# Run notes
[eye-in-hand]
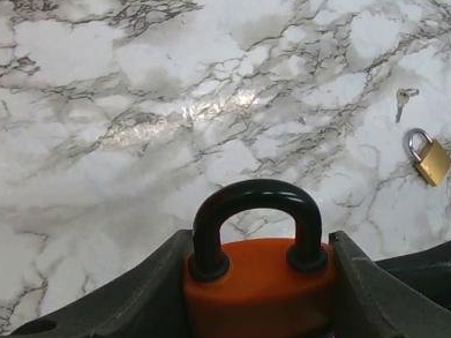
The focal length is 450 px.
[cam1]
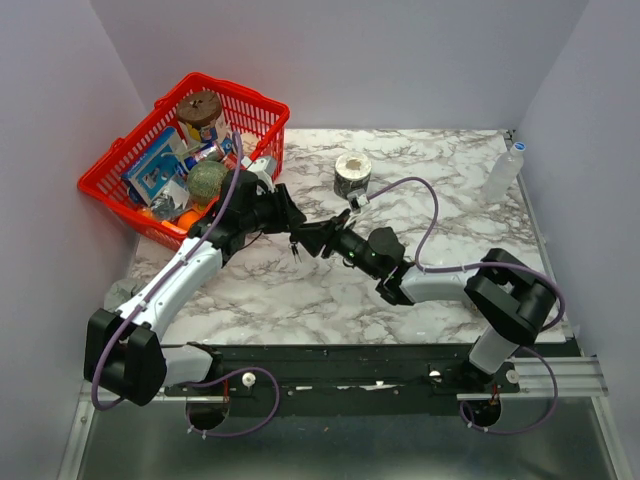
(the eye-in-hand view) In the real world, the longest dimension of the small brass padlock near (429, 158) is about 59 millimetres.
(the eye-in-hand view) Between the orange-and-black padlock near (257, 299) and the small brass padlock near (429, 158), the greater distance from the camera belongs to the small brass padlock.
